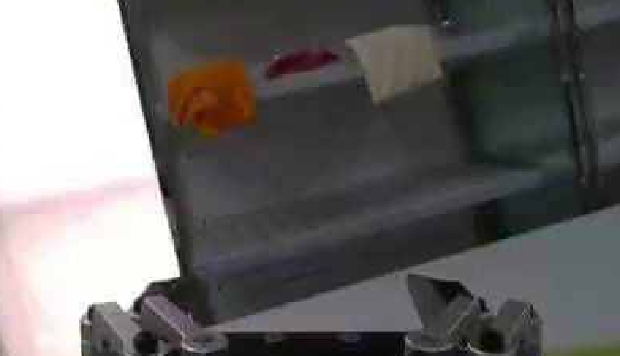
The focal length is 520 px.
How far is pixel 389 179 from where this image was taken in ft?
5.225

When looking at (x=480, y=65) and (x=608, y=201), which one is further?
(x=480, y=65)

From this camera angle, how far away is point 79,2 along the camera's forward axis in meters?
1.562

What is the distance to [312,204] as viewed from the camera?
4.840 ft

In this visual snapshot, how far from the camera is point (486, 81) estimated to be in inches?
61.14

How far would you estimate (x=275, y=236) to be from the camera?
4.111ft

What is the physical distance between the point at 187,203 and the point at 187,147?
16.0 centimetres

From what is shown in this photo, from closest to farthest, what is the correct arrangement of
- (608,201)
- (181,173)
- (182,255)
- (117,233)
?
(182,255)
(608,201)
(181,173)
(117,233)

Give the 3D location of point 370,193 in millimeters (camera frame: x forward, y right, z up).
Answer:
(1467, 165, -42)

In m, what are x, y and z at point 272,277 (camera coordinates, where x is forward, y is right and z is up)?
(1.560, -0.114, -0.294)

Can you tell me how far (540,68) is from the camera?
131.0 cm

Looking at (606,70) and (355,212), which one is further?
(606,70)

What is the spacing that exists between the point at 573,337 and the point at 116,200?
1459mm

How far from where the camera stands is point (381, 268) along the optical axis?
1.642 metres

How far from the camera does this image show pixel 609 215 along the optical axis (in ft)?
2.399

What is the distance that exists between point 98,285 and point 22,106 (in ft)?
2.030

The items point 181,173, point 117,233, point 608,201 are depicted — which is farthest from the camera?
point 117,233

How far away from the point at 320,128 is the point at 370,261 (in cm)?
43.7

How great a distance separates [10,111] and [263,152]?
814 millimetres

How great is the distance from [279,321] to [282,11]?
116.1 cm

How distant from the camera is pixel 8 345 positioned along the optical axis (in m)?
1.620

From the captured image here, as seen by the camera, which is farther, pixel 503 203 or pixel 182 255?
pixel 503 203

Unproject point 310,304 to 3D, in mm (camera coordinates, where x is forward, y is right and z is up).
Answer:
(635, -1, -151)
